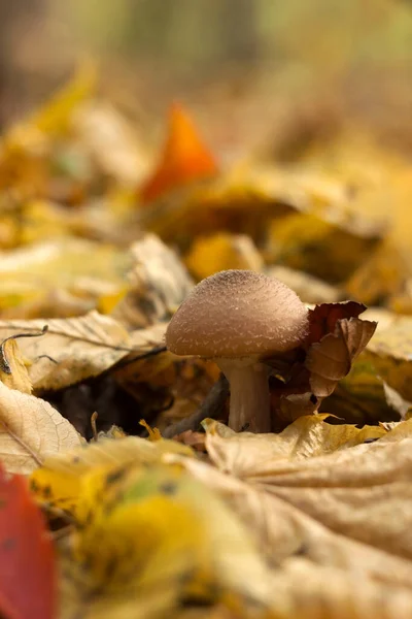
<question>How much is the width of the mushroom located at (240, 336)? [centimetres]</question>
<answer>About 4.3 cm across.</answer>
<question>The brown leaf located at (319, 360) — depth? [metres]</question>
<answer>About 0.363 m.</answer>
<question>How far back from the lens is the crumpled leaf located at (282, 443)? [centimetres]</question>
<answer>Its depth is about 34.9 cm.</answer>
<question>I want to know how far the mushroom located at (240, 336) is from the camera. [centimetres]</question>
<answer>It's about 34.9 cm away.</answer>
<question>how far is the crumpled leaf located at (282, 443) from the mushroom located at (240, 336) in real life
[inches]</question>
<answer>Best guess: 1.4 in.</answer>
